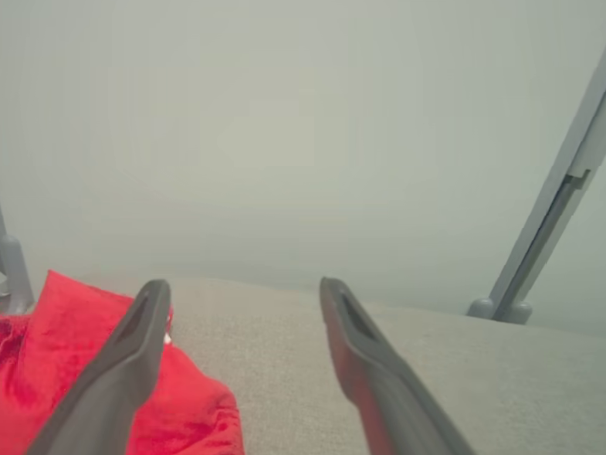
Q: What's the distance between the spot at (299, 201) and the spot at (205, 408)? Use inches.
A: about 18.9 inches
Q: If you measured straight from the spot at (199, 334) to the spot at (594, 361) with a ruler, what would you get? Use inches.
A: about 16.2 inches
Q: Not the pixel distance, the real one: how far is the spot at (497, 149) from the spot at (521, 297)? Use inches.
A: about 12.1 inches
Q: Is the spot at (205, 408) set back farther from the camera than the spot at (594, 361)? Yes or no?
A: no
